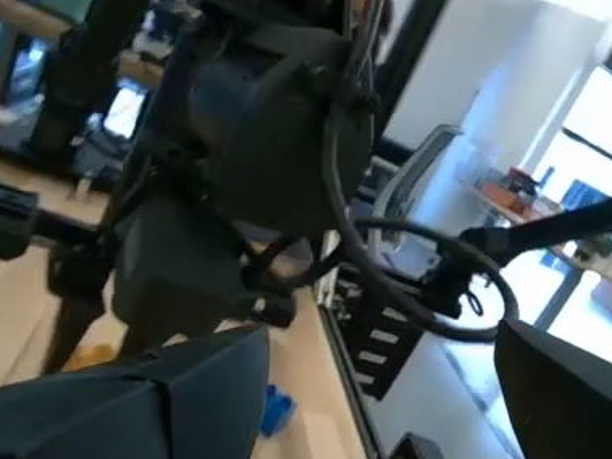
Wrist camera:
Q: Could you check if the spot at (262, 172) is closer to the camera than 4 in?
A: No.
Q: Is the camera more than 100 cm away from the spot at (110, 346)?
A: No.
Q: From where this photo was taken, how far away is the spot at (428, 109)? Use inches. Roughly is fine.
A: Approx. 186 in.
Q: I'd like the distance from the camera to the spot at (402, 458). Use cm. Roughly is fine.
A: Approx. 38 cm.
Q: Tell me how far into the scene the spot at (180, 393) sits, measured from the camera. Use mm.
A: Approx. 68 mm.
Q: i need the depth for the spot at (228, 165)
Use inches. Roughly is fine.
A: Approx. 8 in.
